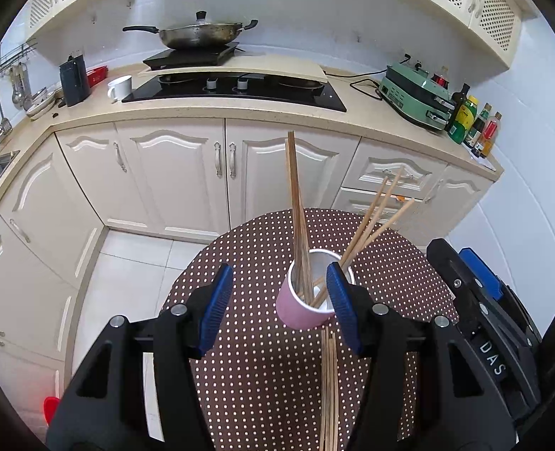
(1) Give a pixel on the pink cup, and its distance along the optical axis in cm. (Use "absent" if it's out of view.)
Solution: (299, 313), 23.7 centimeters
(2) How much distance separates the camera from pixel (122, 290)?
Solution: 88.4 centimeters
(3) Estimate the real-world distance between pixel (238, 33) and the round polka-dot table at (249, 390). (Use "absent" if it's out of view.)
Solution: 95.1 centimeters
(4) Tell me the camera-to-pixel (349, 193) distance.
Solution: 76.4 centimeters
